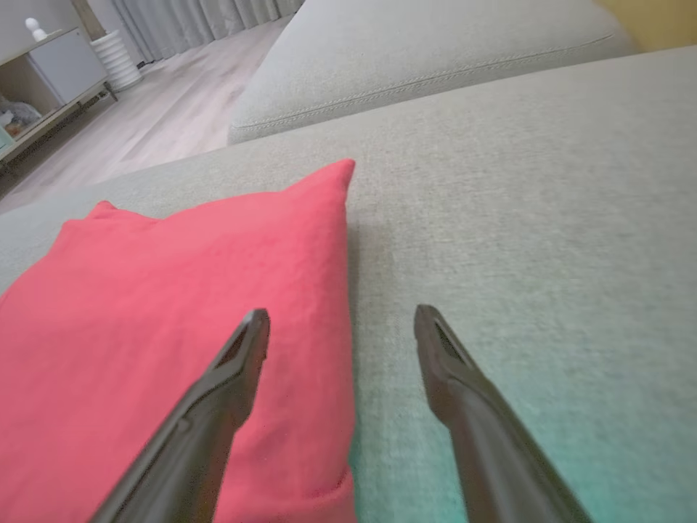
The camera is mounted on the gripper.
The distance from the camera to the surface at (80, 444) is 11.7cm.
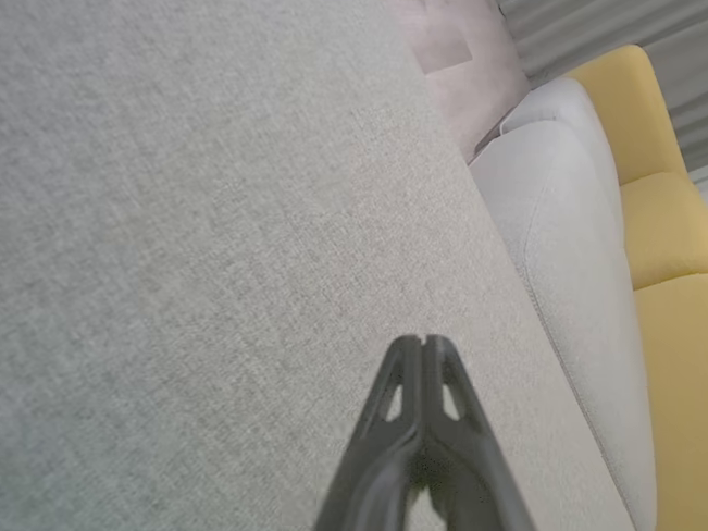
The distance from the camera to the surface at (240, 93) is 21.3cm.
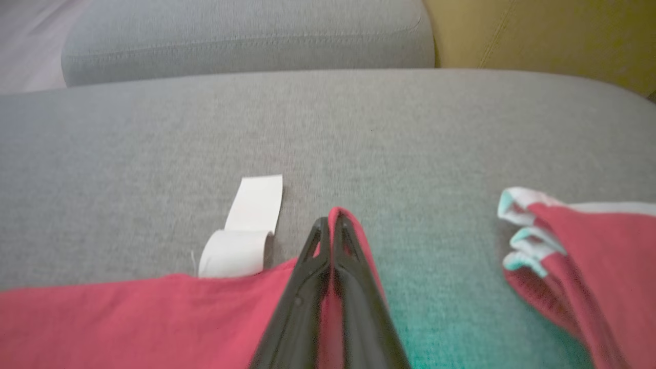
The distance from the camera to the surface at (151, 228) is 12.4cm.
